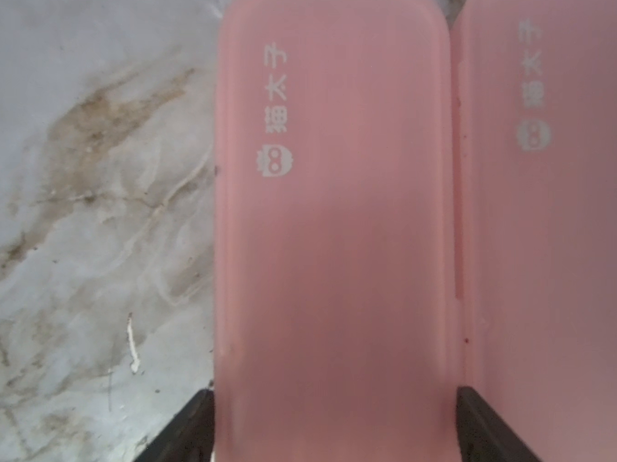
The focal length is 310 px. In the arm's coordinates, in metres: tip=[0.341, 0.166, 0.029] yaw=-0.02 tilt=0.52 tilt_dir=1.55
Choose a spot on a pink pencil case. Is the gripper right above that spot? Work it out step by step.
Pink pencil case: at (579, 282)
Spot straight below the gripper: (338, 405)
Error right in the image ≈ 0.073 m
Error up in the image ≈ 0.035 m
Image right, in the arm's axes = (cos(yaw), sin(yaw)) = (cos(-0.02), sin(-0.02)) = (1.000, -0.020)
Image up, in the arm's axes = (-sin(yaw), cos(yaw)) = (0.020, 1.000)
Move = error right × image right + error up × image up = 0.073 × (1.000, -0.020) + 0.035 × (0.020, 1.000) = (0.074, 0.034) m
New position = tip + move = (0.341, 0.166) + (0.074, 0.034) = (0.415, 0.200) m
Distance to move = √(0.074² + 0.034²) = 0.081 m
Lined up (within 0.02 m)? 0.081 ≥ 0.02, so no
